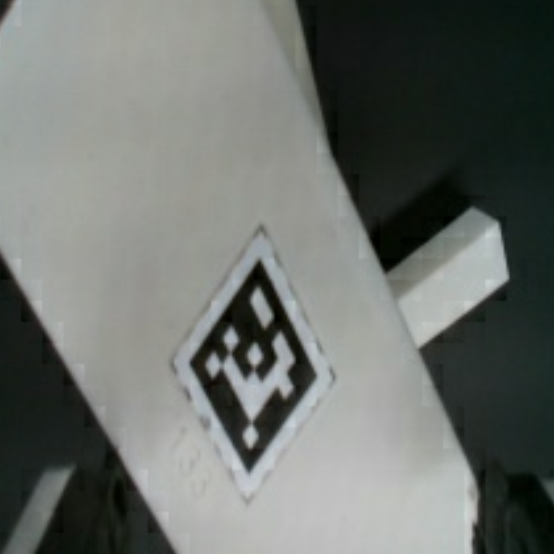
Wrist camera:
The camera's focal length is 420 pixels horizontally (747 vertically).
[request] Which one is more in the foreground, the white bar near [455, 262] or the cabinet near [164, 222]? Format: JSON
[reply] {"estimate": "cabinet"}
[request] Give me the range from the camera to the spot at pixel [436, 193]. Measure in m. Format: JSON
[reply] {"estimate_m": 0.255}
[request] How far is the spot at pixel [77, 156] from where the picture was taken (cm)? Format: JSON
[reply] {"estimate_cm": 8.2}
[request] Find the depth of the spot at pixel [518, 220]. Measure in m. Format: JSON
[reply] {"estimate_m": 0.261}
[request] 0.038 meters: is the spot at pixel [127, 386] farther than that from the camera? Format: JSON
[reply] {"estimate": true}
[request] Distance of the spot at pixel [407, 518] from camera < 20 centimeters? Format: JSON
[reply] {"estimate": true}
